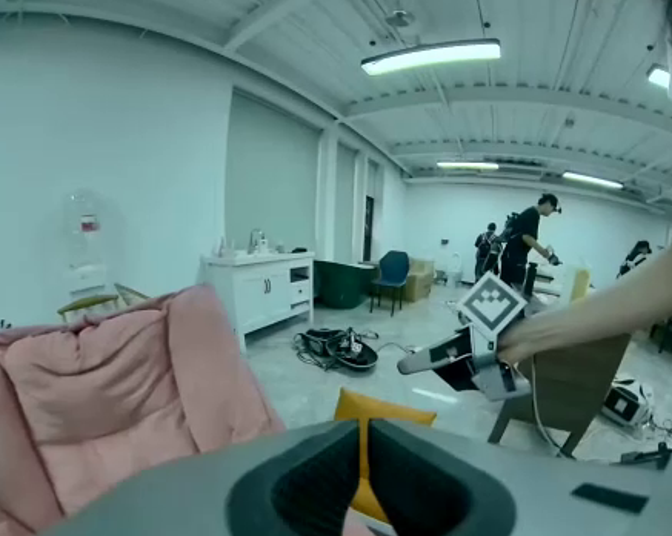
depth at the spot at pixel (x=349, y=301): 3.0 metres
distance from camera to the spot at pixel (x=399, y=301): 3.3 metres
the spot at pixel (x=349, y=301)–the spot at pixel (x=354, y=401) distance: 2.2 metres
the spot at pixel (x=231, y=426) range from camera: 0.3 metres
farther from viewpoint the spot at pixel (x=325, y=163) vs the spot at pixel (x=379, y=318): the spot at pixel (x=325, y=163)
